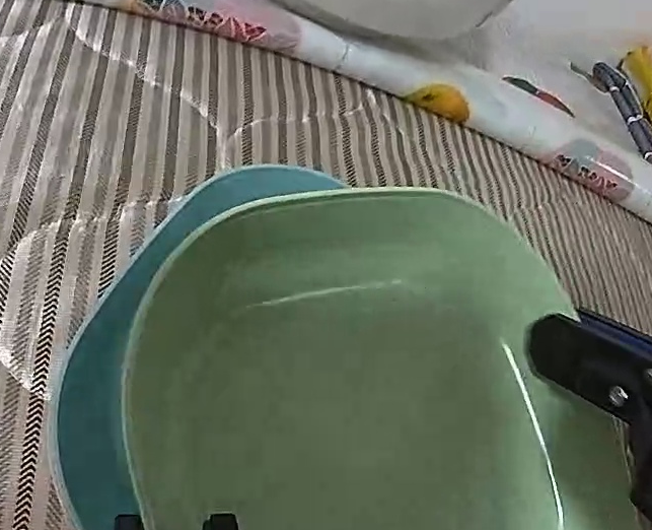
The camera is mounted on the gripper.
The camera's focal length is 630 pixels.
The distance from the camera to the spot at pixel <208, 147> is 9.3 in.
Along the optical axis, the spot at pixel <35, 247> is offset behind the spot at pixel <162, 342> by 1.9 in.
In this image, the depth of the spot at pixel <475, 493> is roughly 6.6 in.
